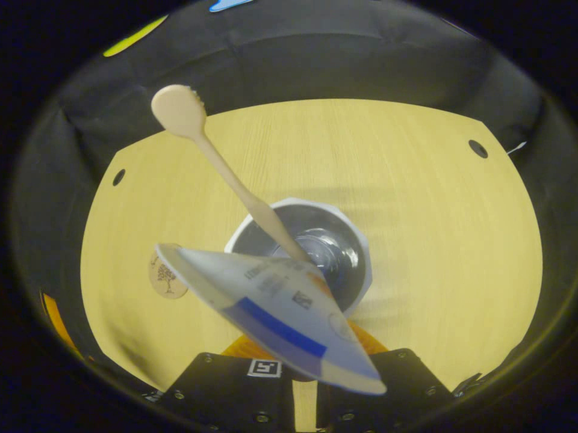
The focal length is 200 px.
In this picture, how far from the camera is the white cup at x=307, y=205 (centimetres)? It's 10.7 centimetres away.
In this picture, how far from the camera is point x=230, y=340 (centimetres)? It's 19.1 centimetres away.
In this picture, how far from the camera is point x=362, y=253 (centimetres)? It's 9.3 centimetres away.
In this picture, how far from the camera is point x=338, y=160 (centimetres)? It's 27.3 centimetres away.
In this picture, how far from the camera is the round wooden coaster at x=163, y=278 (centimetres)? It's 23.6 centimetres away.
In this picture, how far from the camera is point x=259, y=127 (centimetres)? It's 33.5 centimetres away.
